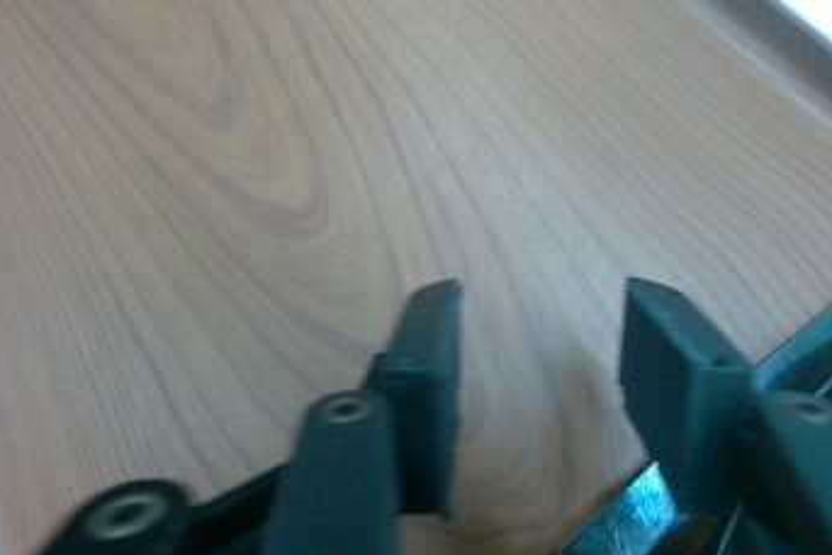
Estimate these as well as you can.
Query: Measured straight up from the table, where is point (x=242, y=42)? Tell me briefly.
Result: Its height is 0.0 inches.
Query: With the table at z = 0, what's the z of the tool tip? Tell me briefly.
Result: The tips are 1.1 inches up.
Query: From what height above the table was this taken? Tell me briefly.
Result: It's 5.4 inches up.
